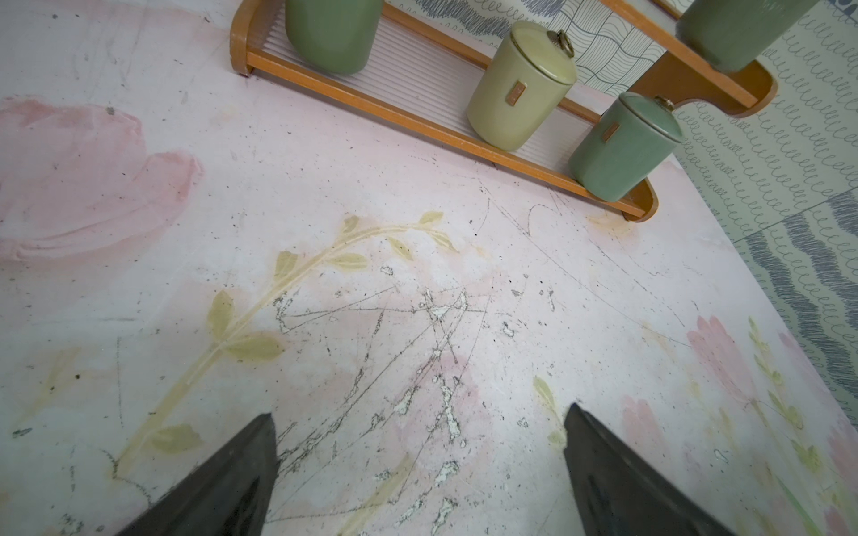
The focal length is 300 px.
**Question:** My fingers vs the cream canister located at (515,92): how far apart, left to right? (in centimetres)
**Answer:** right: 8.7 cm

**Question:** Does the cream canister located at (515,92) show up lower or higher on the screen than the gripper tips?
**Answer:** higher

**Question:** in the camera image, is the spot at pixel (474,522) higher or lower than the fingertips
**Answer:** lower

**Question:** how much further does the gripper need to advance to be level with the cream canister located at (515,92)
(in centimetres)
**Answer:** 25.9 cm

